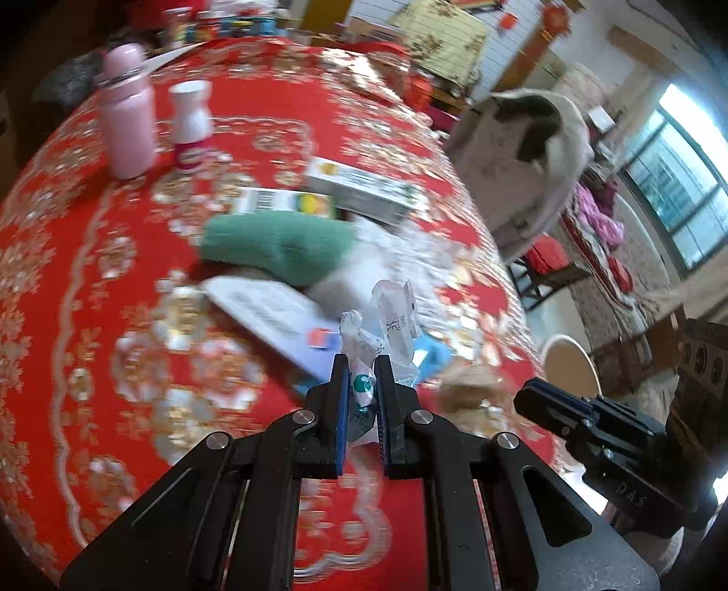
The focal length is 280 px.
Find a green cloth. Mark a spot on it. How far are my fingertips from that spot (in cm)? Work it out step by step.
Where the fingertips would meet: pixel (359, 369), depth ≈ 13.1 cm
Green cloth: pixel (299, 247), depth ≈ 20.6 cm
Forward = object depth - fingertip depth = 20.6 - 13.1 = 7.5 cm
Right of the fingertips ≈ -4.5 cm
Down from the fingertips ≈ -7.2 cm
Total distance = √(forward² + right² + down²) = √(7.5² + (-4.5)² + (-7.2)²) = 11.3 cm
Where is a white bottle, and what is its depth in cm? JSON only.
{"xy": [193, 126], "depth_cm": 21.8}
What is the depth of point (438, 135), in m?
1.21
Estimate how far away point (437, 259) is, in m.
0.31
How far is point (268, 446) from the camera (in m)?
0.07
